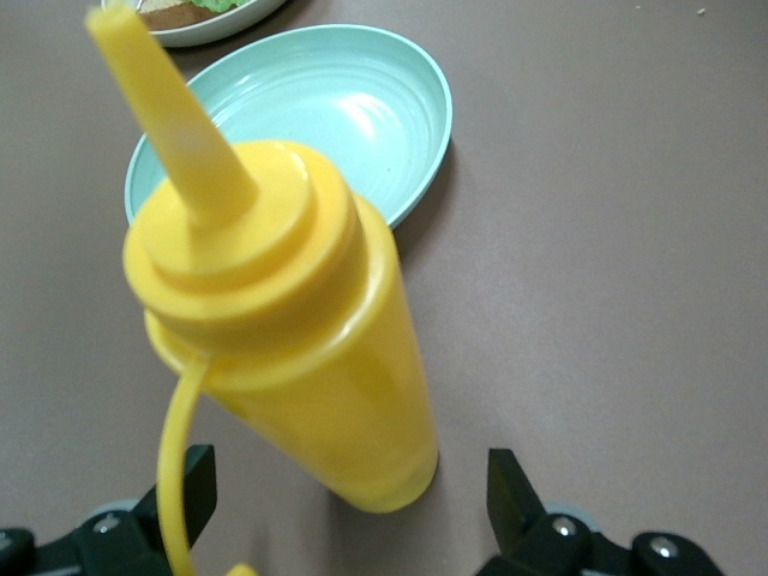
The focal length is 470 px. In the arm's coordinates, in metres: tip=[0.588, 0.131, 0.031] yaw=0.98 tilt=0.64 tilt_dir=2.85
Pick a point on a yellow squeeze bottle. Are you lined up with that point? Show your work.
Yellow squeeze bottle: pixel (262, 269)
Spot straight below the gripper: (356, 459)
Offset right in the image ≈ 0.014 m (measured parallel to the ground, though from here the point appears left of the landing spot)
Offset up in the image ≈ 0.014 m
Image right, in the arm's axes = (cos(yaw), sin(yaw)) = (cos(0.98), sin(0.98)) = (0.557, 0.830)
Image up, in the arm's axes = (-sin(yaw), cos(yaw)) = (-0.830, 0.557)
Move = offset right × image right + offset up × image up = 0.014 × (0.557, 0.830) + 0.014 × (-0.830, 0.557) = (-0.004, 0.019) m
Target = tip + move = (0.588, 0.131) + (-0.004, 0.019) = (0.584, 0.150) m
Length of the move = √((-0.004)² + 0.019²) = 0.019 m
Lined up (within 0.02 m)? 0.019 < 0.02, so yes
